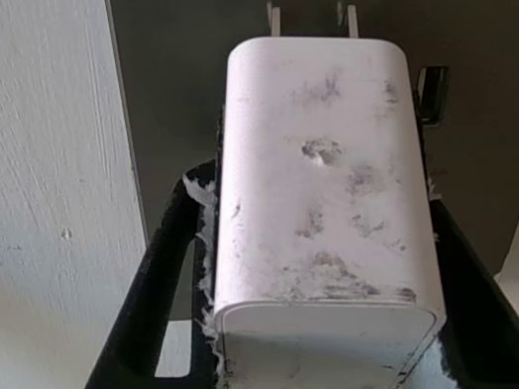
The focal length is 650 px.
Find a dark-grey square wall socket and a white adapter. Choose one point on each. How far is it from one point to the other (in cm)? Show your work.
Dark-grey square wall socket: at (476, 3), depth ≈ 11.4 cm
White adapter: at (327, 270), depth ≈ 8.4 cm
Difference in the image plane ≈ 5.4 cm
Depth difference = 11.4 - 8.4 = 3.0 cm
Total distance = sqrt(difference in the image plane^2 + depth difference^2) = sqrt(5.4^2 + 3.0^2) = 6.2 cm
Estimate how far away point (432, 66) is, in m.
0.122
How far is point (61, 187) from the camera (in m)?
0.147
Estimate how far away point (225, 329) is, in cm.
8.7
